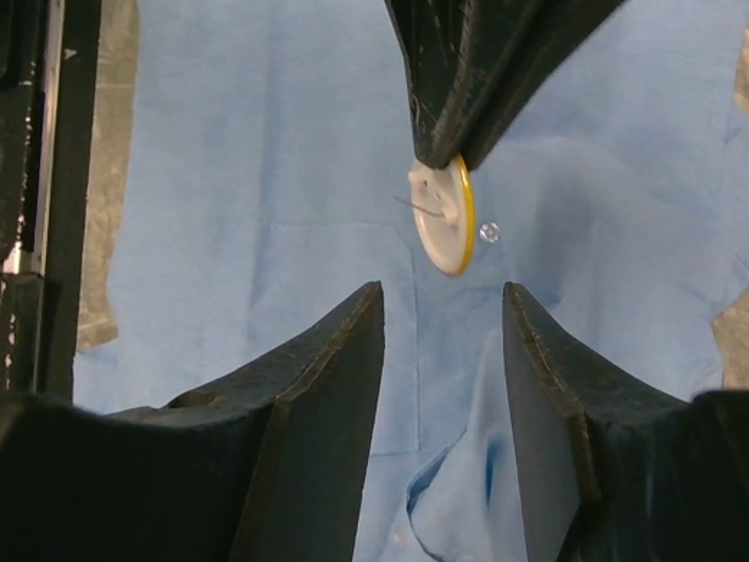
1. If the gripper were to line up with the garment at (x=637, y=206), would it shift left or right?
From what I can see, right.
2. how much further forward from the fingertips to the garment
11.1 cm from the fingertips.
